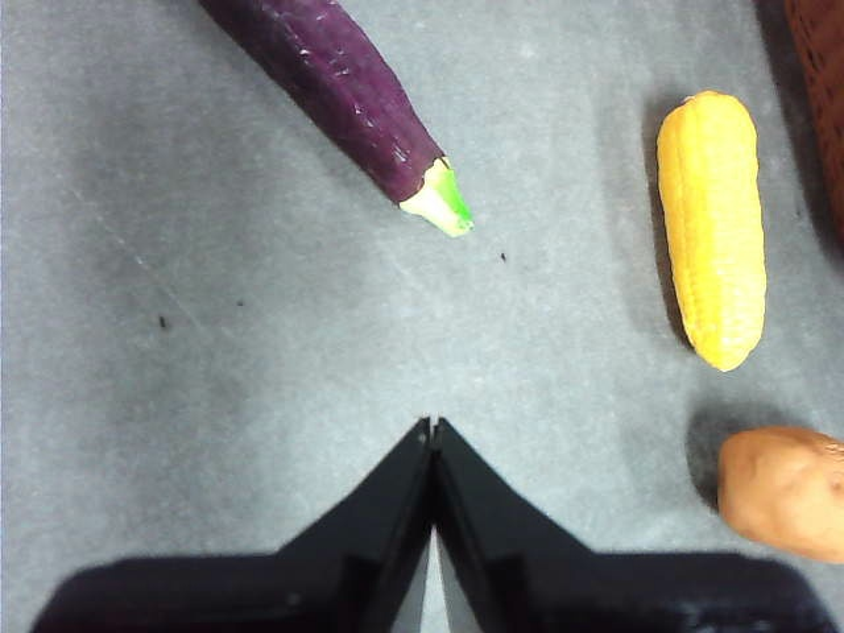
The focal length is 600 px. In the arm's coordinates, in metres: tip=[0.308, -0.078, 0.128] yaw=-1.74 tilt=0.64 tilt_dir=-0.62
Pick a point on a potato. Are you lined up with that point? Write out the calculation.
Potato: pixel (785, 492)
Spot straight below the gripper: (343, 442)
Gap right in the image ≈ 0.182 m
Gap up in the image ≈ -0.022 m
Image right, in the arm's axes = (cos(yaw), sin(yaw)) = (cos(-1.74), sin(-1.74)) = (-0.168, -0.986)
Image up, in the arm's axes = (-sin(yaw), cos(yaw)) = (0.986, -0.168)
Move = gap right × image right + gap up × image up = 0.182 × (-0.168, -0.986) + (-0.022) × (0.986, -0.168) = (-0.052, -0.176) m
Goal = tip + move = (0.308, -0.078) + (-0.052, -0.176) = (0.256, -0.254) m
Length of the move = √((-0.052)² + (-0.176)²) = 0.184 m
Lined up (within 0.02 m)? 0.184 ≥ 0.02, so no
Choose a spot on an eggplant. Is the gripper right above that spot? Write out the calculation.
Eggplant: pixel (336, 86)
Spot straight below the gripper: (343, 442)
Gap right in the image ≈ -0.012 m
Gap up in the image ≈ 0.135 m
Image right, in the arm's axes = (cos(yaw), sin(yaw)) = (cos(-1.74), sin(-1.74)) = (-0.168, -0.986)
Image up, in the arm's axes = (-sin(yaw), cos(yaw)) = (0.986, -0.168)
Move = gap right × image right + gap up × image up = -0.012 × (-0.168, -0.986) + 0.135 × (0.986, -0.168) = (0.135, -0.011) m
Goal = tip + move = (0.308, -0.078) + (0.135, -0.011) = (0.443, -0.089) m
Length of the move = √(0.135² + (-0.011)²) = 0.135 m
Lined up (within 0.02 m)? 0.135 ≥ 0.02, so no
